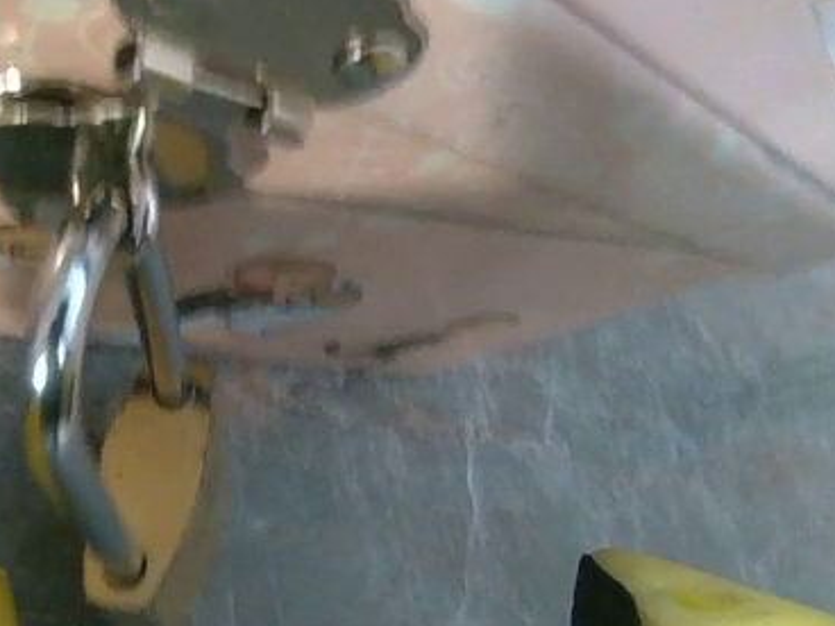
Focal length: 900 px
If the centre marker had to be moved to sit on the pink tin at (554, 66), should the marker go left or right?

right

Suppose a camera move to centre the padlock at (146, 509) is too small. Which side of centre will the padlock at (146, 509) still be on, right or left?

left

